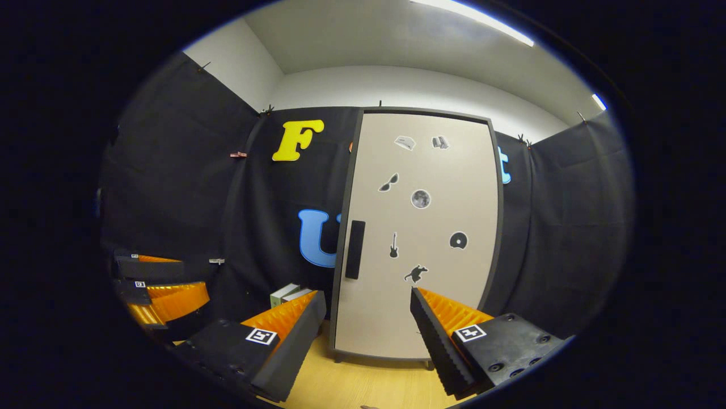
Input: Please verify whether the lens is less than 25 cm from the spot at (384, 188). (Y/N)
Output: N
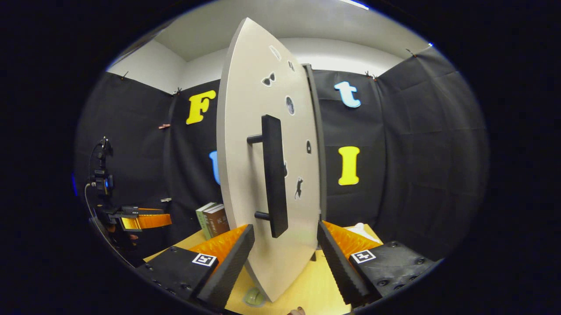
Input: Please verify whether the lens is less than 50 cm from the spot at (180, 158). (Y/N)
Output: N
